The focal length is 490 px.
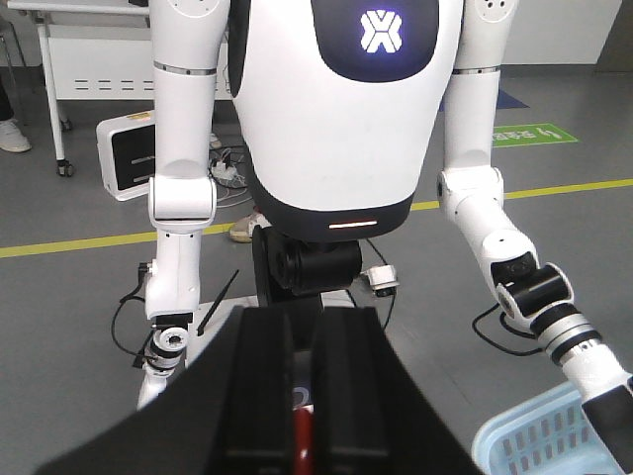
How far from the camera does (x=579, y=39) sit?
4.227 meters

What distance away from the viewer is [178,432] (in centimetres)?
7.4

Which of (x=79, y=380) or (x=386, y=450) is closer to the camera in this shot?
(x=386, y=450)

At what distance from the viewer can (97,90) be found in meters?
2.208

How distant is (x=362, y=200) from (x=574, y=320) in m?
0.302

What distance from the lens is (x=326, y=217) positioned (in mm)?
706

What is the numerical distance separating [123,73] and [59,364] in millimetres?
1315

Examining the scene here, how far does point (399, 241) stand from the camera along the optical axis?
6.953 feet

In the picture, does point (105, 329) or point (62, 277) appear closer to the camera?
point (105, 329)

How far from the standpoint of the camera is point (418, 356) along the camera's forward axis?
1.606 metres

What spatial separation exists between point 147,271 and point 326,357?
0.751 meters

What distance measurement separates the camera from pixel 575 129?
11.043 ft

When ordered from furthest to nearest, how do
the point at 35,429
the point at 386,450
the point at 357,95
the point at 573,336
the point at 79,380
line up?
the point at 79,380 → the point at 35,429 → the point at 357,95 → the point at 573,336 → the point at 386,450

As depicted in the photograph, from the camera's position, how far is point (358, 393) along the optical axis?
8.8cm

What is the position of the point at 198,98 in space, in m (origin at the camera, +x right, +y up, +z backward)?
(-0.143, 0.159, -0.660)

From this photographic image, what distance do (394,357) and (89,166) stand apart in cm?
255.5

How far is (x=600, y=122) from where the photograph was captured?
11.513ft

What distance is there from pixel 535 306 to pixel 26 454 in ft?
4.144

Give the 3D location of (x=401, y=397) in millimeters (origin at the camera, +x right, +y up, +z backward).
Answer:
(17, -32, -87)

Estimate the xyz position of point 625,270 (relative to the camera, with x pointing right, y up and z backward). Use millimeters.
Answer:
(1367, -232, -2080)

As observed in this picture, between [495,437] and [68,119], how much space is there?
2.844 m

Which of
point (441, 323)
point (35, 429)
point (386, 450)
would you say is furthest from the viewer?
point (441, 323)

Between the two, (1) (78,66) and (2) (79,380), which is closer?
(2) (79,380)
